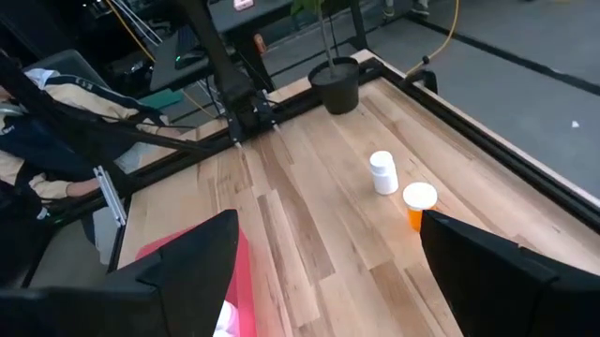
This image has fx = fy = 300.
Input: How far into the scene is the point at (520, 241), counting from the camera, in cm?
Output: 39.9 cm
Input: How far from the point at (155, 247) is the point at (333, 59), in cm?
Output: 56.8 cm
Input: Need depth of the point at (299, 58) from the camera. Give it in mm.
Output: 3076 mm
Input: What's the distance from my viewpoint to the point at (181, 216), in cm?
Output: 66.5 cm
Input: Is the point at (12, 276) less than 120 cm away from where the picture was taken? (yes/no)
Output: No
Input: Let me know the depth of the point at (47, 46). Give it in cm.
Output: 226.2 cm
